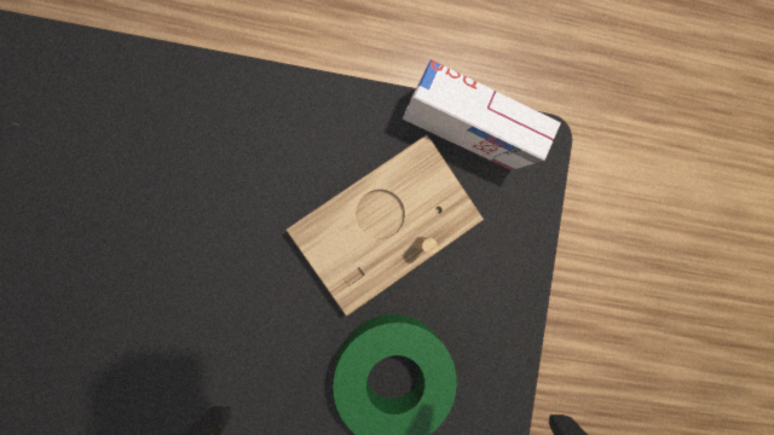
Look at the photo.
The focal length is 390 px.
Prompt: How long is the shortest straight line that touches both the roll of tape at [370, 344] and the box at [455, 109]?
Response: 10.5cm.

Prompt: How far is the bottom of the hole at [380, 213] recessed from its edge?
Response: 0.4cm.

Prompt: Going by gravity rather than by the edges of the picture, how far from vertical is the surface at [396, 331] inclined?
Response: 90°.

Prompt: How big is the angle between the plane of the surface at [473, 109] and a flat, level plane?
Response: 0°.

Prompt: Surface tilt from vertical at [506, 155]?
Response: 0°.

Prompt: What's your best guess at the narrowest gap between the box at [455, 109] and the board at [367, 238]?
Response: 0.6cm.

